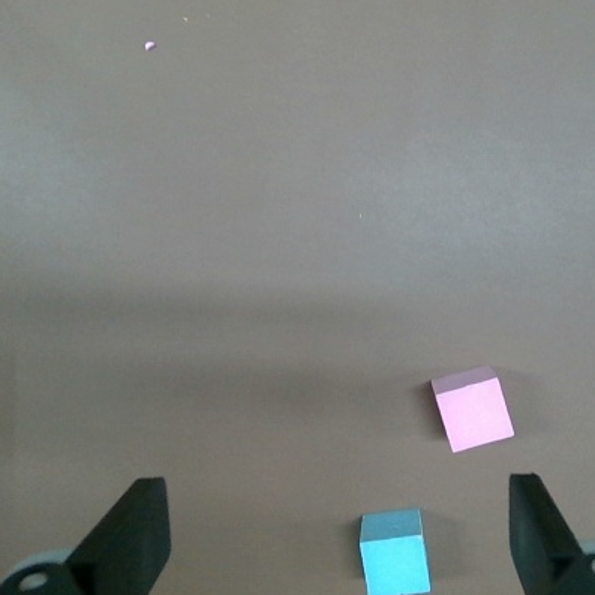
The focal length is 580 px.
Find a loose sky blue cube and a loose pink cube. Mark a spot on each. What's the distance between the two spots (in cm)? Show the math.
Loose sky blue cube: pixel (394, 553), depth ≈ 55.6 cm
Loose pink cube: pixel (472, 411), depth ≈ 55.0 cm
Difference across the image ≈ 15.7 cm
Depth difference = 55.6 − 55.0 = 0.6 cm
Distance = √(difference across the image² + depth difference²) = √(15.7² + 0.6²) = 15.7 cm
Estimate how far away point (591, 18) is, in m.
0.581
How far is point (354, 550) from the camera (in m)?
0.616
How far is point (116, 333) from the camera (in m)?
0.608
